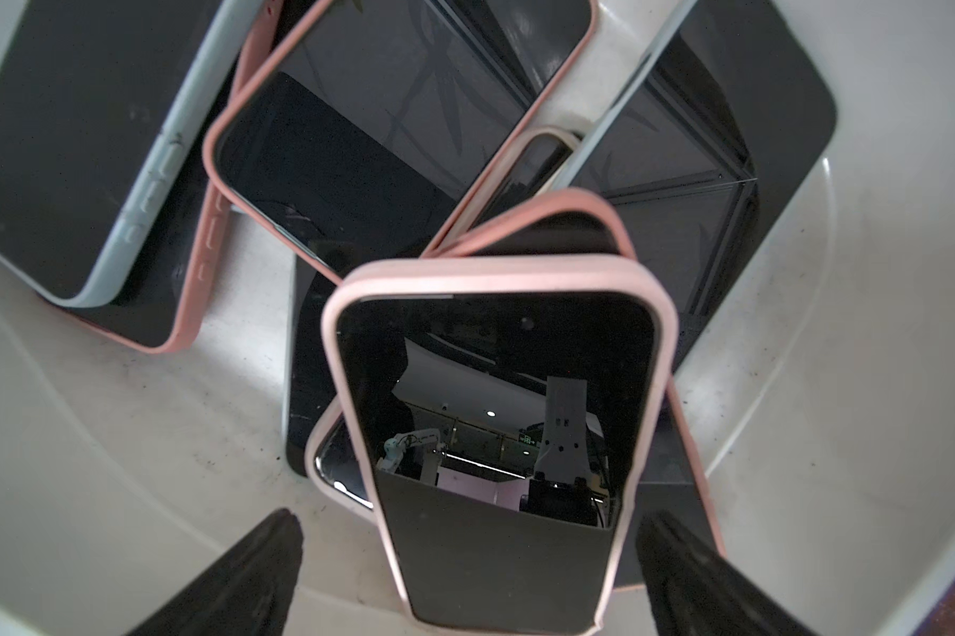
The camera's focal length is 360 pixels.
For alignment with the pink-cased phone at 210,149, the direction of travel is left.
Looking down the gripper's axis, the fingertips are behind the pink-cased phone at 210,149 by 6 cm.
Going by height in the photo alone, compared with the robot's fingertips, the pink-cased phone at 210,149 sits higher.
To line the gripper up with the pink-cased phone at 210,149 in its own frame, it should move 8 cm left and 8 cm up.
